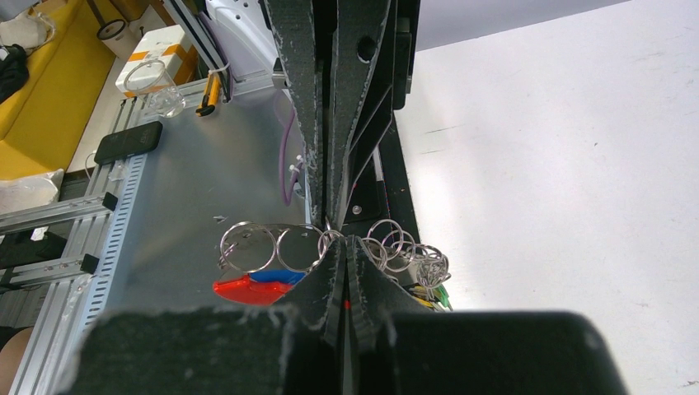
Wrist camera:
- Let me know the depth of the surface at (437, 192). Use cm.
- approximately 52.1 cm
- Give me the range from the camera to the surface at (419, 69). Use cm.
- approximately 66.0 cm
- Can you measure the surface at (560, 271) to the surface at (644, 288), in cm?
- approximately 8.5 cm
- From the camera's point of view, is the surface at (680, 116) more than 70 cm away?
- no
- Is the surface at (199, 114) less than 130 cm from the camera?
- yes
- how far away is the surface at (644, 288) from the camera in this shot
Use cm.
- approximately 39.9 cm
